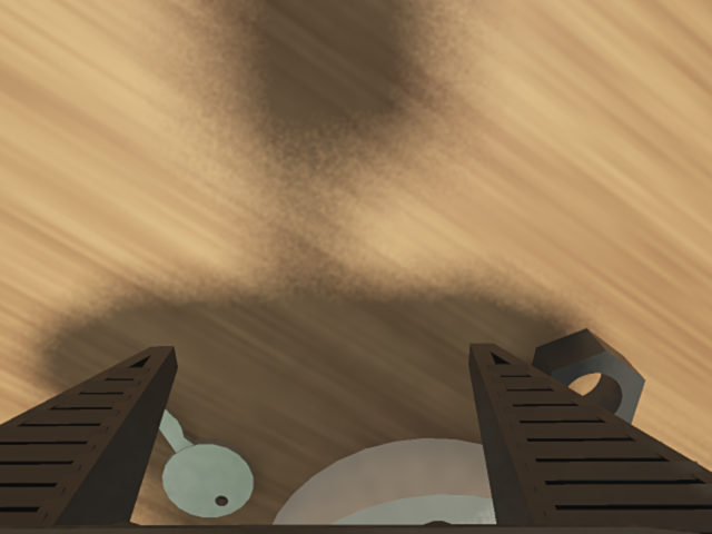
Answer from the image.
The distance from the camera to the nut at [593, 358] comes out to 161 millimetres.
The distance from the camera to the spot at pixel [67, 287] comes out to 163 millimetres.
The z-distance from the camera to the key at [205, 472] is 182 millimetres.
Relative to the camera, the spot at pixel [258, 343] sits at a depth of 171 millimetres.
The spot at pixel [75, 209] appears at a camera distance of 156 millimetres.
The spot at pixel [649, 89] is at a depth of 151 millimetres.
